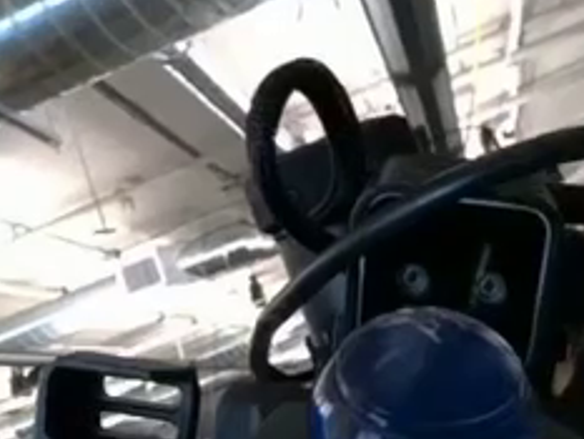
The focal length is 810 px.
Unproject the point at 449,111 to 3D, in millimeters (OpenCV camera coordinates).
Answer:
(687, -460, 3543)

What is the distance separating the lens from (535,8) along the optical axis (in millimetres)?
4444

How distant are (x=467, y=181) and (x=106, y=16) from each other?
2.749 m

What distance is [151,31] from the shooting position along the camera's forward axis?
286.4 cm

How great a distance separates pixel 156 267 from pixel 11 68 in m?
3.111

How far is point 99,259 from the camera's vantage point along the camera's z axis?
5757mm

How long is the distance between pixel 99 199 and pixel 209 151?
75.2 cm

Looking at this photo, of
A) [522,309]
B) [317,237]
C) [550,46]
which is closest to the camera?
[522,309]

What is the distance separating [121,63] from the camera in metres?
3.005

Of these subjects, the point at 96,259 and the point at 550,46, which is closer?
the point at 550,46

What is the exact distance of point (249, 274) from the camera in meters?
5.765

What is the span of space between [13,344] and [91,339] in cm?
54.4

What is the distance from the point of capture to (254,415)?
16.1 cm

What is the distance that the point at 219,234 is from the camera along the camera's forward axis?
5828mm

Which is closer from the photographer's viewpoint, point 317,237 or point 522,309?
point 522,309

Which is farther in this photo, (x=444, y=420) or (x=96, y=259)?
(x=96, y=259)

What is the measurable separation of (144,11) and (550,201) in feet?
8.983

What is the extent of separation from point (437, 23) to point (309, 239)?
264.6cm

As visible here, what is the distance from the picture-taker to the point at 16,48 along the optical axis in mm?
2812

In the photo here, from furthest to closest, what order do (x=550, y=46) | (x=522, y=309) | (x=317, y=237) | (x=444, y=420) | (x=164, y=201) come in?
(x=164, y=201) → (x=550, y=46) → (x=317, y=237) → (x=522, y=309) → (x=444, y=420)

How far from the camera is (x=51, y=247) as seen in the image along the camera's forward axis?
212.57 inches

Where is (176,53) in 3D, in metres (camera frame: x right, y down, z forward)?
(-0.469, -0.673, 3.471)

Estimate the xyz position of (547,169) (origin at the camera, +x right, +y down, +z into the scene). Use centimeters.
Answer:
(5.8, -1.1, 18.2)
